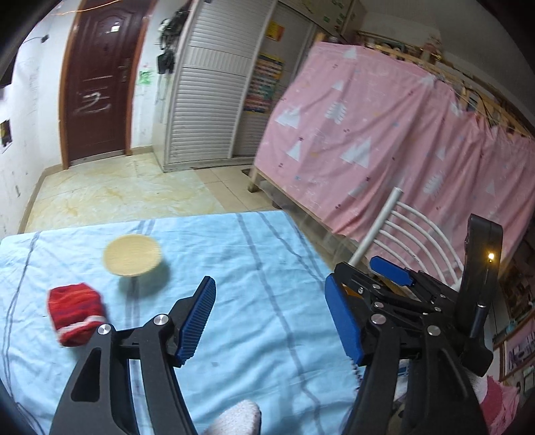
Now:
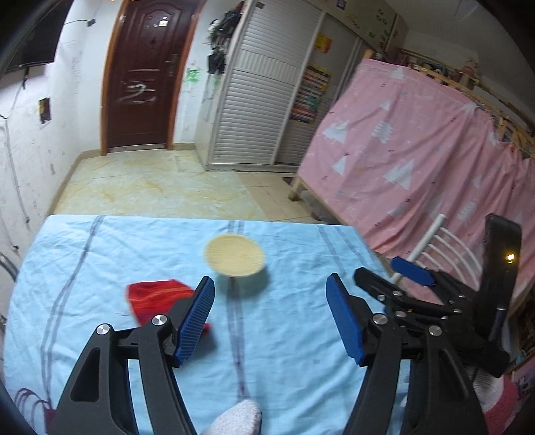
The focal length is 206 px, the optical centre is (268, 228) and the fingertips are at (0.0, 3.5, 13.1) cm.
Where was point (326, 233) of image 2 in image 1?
[244, 222]
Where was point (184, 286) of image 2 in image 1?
[89, 288]
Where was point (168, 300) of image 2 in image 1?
[74, 301]
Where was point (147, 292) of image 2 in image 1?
[60, 296]
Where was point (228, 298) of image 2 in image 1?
[128, 297]
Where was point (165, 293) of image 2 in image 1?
[71, 295]
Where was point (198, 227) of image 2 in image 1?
[112, 231]
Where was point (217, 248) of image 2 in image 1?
[114, 249]
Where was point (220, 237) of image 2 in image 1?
[118, 238]
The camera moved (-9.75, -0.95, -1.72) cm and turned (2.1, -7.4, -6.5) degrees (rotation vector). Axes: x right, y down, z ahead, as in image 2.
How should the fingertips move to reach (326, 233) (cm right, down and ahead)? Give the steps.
Same point in image 1: (244, 222)
Lens distortion: small
Without the rotation = (244, 222) rotated by (-2.1, 7.4, 6.5) degrees = (271, 228)
Shift in x = 271 - 326 = -55 px
Pixels from centre = 271 - 268 = 3 px
Depth = (focal length * move right - pixels from centre * move ahead) / shift = (206 * (-9.75) - 3 * (-1.72)) / (-55) = (-2008.5 - (-5.16)) / (-55) = -2003.34 / (-55) = 36.4 cm
Right of the camera: about 10.5 cm
Down from the camera: about 1.0 cm
Offset = (right, down, depth) - fingertips = (10.5, 1.0, 36.4) - (0.0, 3.5, 13.1) = (10.5, -2.5, 23.3) cm
Would closing now pinch that exact spot? no
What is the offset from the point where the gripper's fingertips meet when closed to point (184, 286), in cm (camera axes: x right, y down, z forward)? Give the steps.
Same point in image 1: (89, 288)
Lens distortion: too large to triangulate
Depth by eye: about 19.4 cm
Right of the camera: about -8.6 cm
Down from the camera: about 6.0 cm
Offset = (right, down, depth) - fingertips = (-8.6, 6.0, 19.4) - (0.0, 3.5, 13.1) = (-8.6, 2.5, 6.3) cm
Would closing now pinch that exact spot? no
